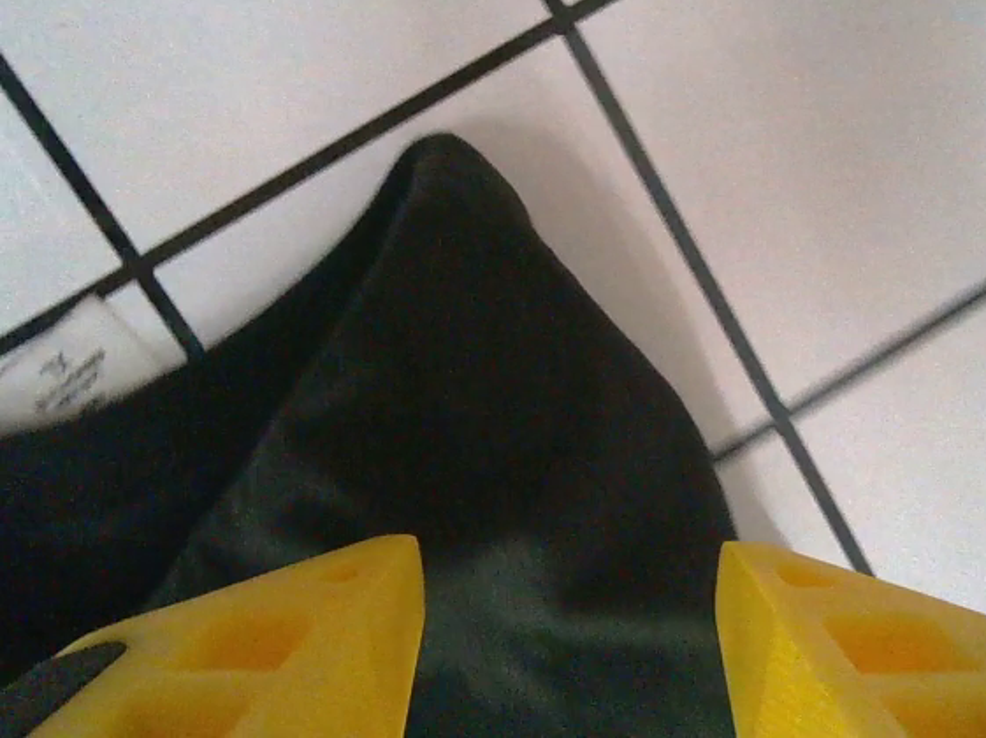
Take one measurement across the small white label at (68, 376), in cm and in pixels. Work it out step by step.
Real span: about 1.8 cm
Endpoints: (44, 332), (88, 412)
Span in pixels = sqrt((88 - 44)^2 + (412 - 332)^2) = 91 px
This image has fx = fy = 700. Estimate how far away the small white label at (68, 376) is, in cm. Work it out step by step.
Depth = focal length * real span / span in pixels = 700 * 1.8 / 91 = 13.8 cm
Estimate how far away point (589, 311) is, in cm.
14.8
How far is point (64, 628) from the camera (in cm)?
14.6
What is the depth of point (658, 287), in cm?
15.3
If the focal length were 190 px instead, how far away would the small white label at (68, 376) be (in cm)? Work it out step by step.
Depth = focal length * real span / span in pixels = 190 * 1.8 / 91 = 3.8 cm
